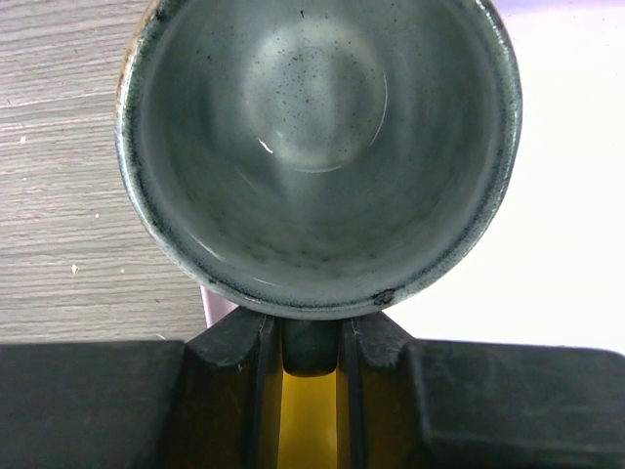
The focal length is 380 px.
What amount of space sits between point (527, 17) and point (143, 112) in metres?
0.14

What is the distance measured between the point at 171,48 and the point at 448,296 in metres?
0.16

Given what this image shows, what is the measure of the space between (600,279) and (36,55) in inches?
10.57

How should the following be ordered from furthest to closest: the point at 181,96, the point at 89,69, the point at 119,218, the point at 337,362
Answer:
the point at 119,218 → the point at 89,69 → the point at 181,96 → the point at 337,362

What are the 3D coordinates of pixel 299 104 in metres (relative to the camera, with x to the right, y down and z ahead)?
(-0.004, -0.040, 0.116)

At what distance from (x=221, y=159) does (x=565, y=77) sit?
0.14 m

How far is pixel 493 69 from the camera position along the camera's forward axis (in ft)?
0.26

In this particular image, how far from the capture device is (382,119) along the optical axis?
0.377 ft

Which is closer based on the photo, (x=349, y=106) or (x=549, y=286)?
(x=349, y=106)

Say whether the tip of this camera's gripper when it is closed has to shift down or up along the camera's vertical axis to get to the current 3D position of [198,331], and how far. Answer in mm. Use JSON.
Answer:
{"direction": "down", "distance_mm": 34}

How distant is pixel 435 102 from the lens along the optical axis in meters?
0.10

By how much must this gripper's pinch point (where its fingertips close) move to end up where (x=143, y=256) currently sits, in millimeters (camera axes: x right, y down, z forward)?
(-82, -7, 41)

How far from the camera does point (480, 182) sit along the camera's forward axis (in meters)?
0.09

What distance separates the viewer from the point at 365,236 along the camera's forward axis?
10.4cm

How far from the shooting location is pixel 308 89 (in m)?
0.11

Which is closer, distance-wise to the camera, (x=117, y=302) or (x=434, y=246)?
(x=434, y=246)

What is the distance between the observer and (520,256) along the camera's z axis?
174mm

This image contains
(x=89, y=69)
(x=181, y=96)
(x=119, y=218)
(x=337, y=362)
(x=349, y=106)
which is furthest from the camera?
(x=119, y=218)

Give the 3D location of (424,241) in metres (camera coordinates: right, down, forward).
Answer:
(0.027, 0.001, 0.093)

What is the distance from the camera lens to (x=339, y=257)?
0.10 m

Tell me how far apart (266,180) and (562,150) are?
12.6cm

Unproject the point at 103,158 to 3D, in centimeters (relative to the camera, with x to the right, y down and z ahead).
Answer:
(-9.6, -3.6, 17.4)

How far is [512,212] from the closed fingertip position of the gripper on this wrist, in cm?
9.6

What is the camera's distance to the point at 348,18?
4.07 inches

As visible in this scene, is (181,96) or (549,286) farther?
(549,286)

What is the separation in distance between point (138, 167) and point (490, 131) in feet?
0.25

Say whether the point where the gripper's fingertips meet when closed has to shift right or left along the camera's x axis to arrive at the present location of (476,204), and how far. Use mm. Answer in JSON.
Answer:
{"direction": "right", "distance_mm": 38}
